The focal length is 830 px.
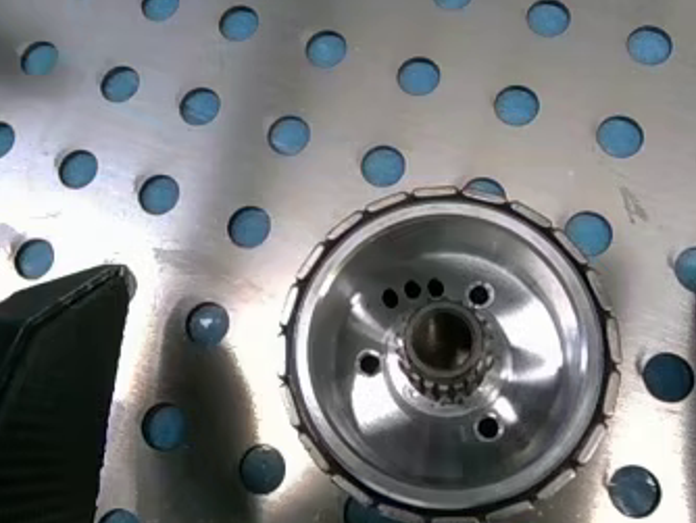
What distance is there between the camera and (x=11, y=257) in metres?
0.123

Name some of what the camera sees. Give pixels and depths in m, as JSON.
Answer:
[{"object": "roller", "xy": [449, 353], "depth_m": 0.095}]

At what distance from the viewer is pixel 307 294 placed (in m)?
0.101

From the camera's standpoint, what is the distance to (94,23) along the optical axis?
0.133 metres

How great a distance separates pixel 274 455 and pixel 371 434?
2.1 centimetres

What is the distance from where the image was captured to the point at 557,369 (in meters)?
0.096

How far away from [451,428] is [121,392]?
0.157 feet

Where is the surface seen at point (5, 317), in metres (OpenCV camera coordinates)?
(-0.033, 0.005, 0.079)

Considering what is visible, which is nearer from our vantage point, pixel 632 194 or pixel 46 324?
pixel 46 324

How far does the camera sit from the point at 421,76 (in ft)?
0.411

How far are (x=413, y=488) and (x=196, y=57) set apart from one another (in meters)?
0.075

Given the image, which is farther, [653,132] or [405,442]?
[653,132]

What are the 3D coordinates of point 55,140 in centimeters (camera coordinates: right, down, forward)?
(-4.6, -1.9, 12.8)

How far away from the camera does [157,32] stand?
0.131 meters

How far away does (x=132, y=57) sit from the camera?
131mm

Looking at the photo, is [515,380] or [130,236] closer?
[515,380]

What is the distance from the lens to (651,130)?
119 millimetres

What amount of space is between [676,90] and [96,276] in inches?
3.37
